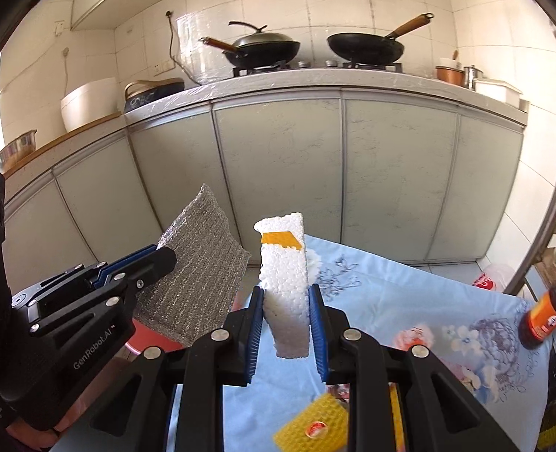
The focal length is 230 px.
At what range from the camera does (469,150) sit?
0.543m

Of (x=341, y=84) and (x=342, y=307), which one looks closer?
(x=342, y=307)

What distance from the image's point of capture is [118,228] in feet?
2.268

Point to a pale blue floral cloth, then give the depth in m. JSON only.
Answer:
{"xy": [413, 304], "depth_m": 0.266}

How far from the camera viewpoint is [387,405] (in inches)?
1.64

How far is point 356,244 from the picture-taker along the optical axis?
851 mm

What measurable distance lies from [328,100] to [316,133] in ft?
0.362

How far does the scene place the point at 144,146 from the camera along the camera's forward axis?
0.728m

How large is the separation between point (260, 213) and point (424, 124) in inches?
25.58

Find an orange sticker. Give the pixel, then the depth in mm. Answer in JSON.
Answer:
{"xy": [280, 239], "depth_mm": 150}

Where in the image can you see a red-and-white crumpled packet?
(491, 278)

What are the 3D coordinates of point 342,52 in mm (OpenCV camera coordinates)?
(239, -664, 655)

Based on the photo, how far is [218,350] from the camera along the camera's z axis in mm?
71

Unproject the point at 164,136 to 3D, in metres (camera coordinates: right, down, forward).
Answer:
(-0.407, -0.321, 0.700)

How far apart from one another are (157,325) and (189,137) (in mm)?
707

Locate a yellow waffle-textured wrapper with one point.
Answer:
[314,434]

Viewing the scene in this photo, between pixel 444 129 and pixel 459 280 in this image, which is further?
pixel 459 280

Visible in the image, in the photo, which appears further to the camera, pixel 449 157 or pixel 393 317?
pixel 449 157

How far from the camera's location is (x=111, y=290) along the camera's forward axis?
0.301 ft

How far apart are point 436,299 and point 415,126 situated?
544 mm

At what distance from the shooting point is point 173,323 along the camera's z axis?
14.2 centimetres
